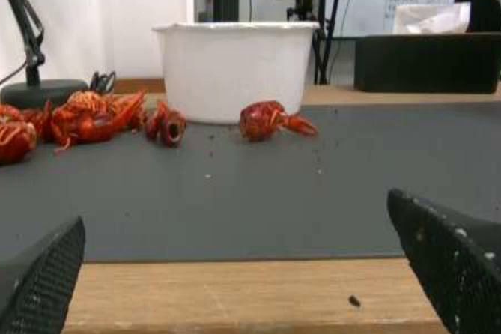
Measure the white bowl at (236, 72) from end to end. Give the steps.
Real span: about 18.0 cm
Edge pixels: (164, 74), (305, 72)
Span in the image = sqrt((305 - 164)^2 + (74 - 72)^2) = 141 px
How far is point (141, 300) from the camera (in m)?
0.166
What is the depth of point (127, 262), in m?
0.193
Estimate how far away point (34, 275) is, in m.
0.089
